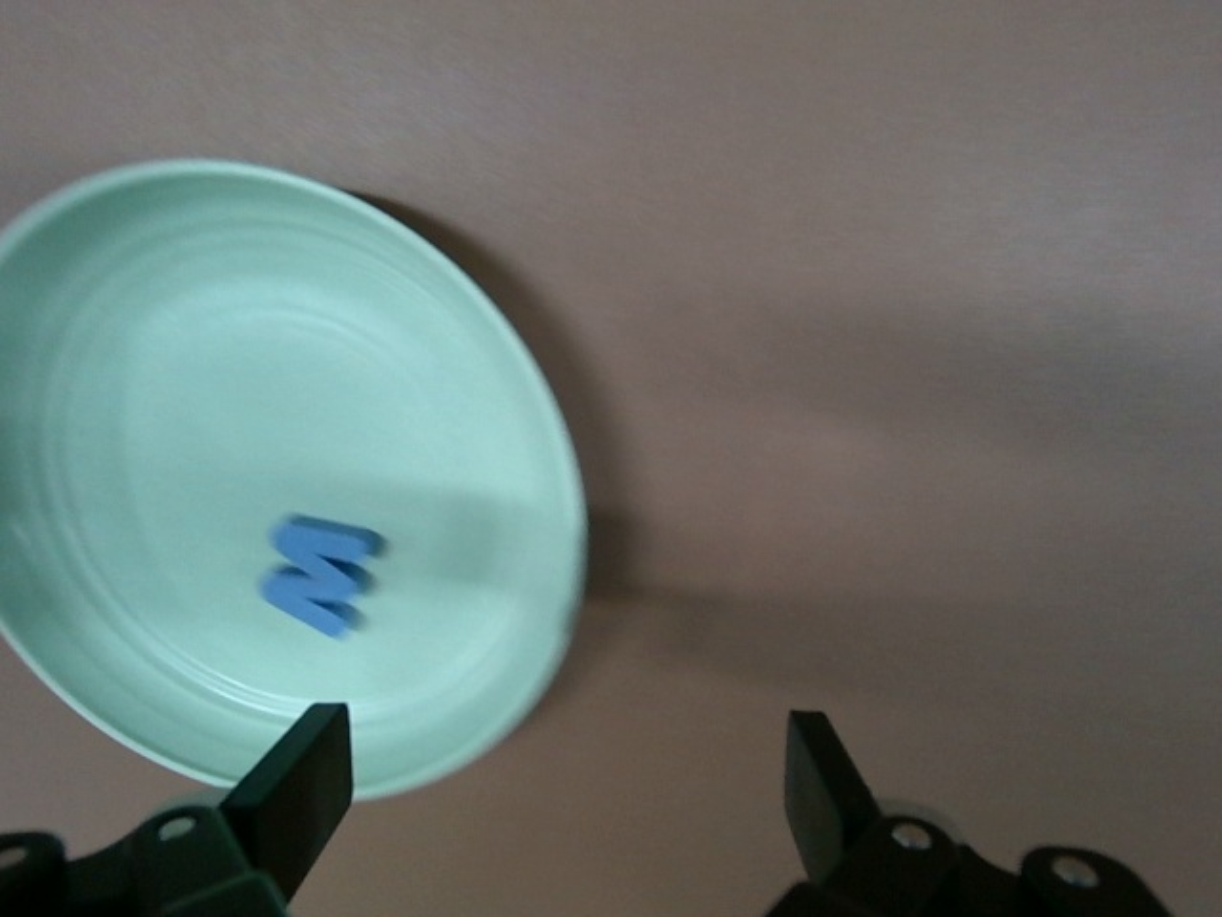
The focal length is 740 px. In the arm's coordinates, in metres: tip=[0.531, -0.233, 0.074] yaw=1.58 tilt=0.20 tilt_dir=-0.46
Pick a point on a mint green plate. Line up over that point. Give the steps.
Mint green plate: pixel (235, 352)
Going straight down, the gripper lands at: (608, 592)
Gap right in the picture ≈ -0.113 m
Gap up in the picture ≈ 0.079 m
Picture right, in the arm's axes = (cos(yaw), sin(yaw)) = (cos(1.58), sin(1.58)) = (-0.009, 1.000)
Picture up, in the arm's axes = (-sin(yaw), cos(yaw)) = (-1.000, -0.009)
Move = gap right × picture right + gap up × picture up = -0.113 × (-0.009, 1.000) + 0.079 × (-1.000, -0.009) = (-0.078, -0.114) m
Target = tip + move = (0.531, -0.233) + (-0.078, -0.114) = (0.453, -0.347) m
Length of the move = √((-0.078)² + (-0.114)²) = 0.138 m
Lined up before moving (within 0.02 m)? 0.138 ≥ 0.02, so no
